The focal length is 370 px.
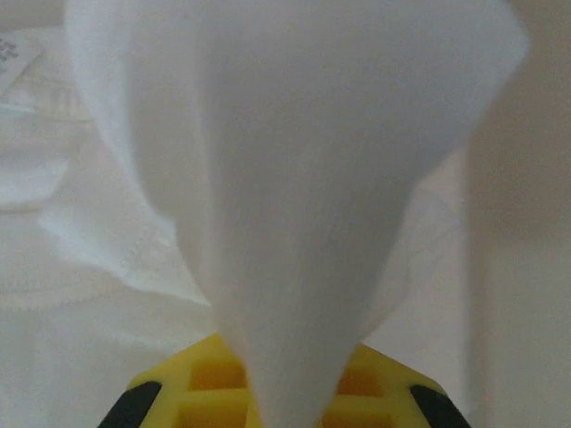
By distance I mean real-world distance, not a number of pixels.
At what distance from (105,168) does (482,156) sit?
0.210 metres

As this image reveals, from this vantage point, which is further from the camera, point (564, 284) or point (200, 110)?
point (564, 284)

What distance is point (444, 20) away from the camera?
20.5 cm

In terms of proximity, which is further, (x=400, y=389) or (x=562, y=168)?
(x=562, y=168)

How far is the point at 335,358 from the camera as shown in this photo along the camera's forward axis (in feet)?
0.241

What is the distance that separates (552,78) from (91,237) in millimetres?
253

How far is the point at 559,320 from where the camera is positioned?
0.228 metres

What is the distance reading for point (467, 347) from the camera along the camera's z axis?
0.237 meters

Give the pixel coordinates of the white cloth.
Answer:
(292, 204)

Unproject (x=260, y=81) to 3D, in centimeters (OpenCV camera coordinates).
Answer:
(-1.2, -6.4, 17.6)

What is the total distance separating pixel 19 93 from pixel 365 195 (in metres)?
0.157

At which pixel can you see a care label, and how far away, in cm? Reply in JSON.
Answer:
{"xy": [6, 59], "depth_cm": 13.1}

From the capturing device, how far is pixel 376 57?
196 mm

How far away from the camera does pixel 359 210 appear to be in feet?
0.600

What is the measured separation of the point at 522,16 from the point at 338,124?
0.424 ft

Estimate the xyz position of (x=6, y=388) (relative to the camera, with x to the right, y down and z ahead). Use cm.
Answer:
(-11.2, 7.0, 14.4)

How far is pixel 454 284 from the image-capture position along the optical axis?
223 millimetres

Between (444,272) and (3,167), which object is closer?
(3,167)

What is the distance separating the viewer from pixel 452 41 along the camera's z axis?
0.208 meters
